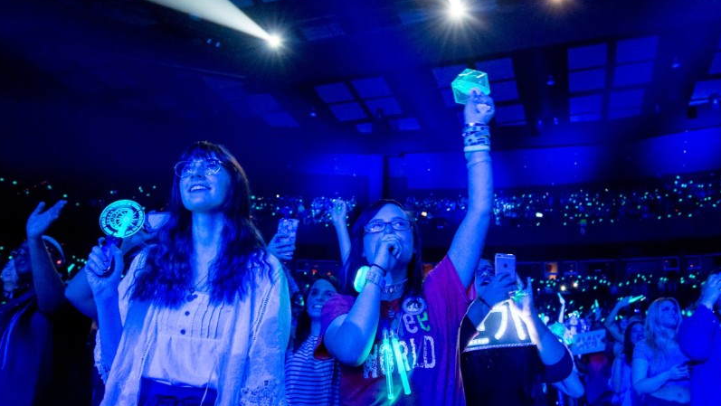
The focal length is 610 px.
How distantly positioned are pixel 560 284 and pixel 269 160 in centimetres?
921

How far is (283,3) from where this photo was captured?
9.53 meters

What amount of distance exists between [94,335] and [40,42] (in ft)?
20.8

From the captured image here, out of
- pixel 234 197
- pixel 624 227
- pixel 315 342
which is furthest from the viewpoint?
pixel 624 227

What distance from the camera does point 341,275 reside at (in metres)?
2.42

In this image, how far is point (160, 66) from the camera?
9231 mm

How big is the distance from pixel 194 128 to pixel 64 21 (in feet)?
14.3

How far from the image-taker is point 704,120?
1333 centimetres

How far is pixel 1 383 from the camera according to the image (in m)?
3.31

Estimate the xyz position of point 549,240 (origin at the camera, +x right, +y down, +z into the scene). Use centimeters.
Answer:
(547, 107, 1762)

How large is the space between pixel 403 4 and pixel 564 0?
90.2 inches

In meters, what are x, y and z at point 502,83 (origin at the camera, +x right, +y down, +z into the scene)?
(2.90, -2.44, 12.46)

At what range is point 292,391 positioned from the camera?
331 centimetres

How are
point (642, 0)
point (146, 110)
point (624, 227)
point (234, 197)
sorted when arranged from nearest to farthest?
1. point (234, 197)
2. point (642, 0)
3. point (146, 110)
4. point (624, 227)

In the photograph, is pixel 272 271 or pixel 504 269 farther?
pixel 504 269

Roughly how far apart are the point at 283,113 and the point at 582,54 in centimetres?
641

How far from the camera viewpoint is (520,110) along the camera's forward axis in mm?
14328

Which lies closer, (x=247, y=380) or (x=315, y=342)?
(x=247, y=380)

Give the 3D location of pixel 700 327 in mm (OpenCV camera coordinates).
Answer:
(2214, 812, 3942)

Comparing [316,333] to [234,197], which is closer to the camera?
[234,197]

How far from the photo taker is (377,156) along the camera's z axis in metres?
17.8

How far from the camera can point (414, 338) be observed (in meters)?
2.05

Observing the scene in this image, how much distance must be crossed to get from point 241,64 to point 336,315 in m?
8.33
